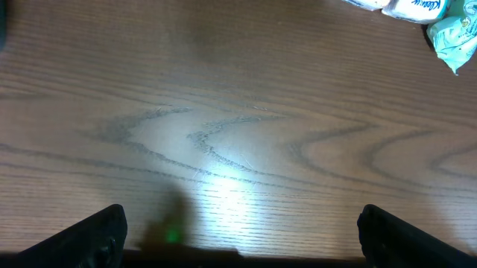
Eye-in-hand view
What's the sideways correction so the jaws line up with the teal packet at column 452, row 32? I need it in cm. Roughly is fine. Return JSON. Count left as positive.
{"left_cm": -22}
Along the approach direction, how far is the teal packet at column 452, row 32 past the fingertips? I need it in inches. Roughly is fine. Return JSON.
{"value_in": 8}
